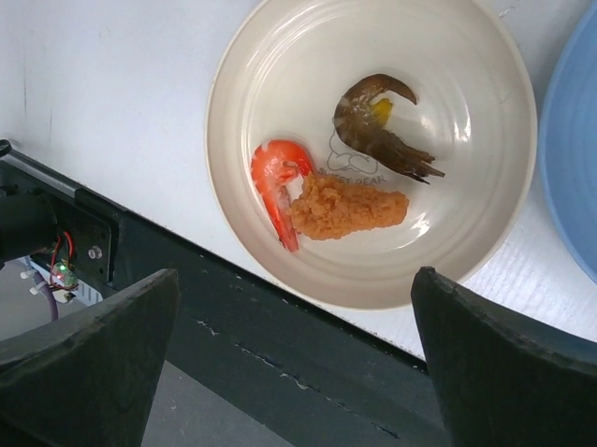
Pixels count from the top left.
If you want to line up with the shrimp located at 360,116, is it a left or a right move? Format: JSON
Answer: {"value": "right"}
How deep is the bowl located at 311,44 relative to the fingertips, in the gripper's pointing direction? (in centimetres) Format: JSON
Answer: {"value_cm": 16.4}
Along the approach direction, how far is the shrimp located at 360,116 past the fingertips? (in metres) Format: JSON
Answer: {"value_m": 0.123}
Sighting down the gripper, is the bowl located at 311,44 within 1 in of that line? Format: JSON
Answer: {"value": true}
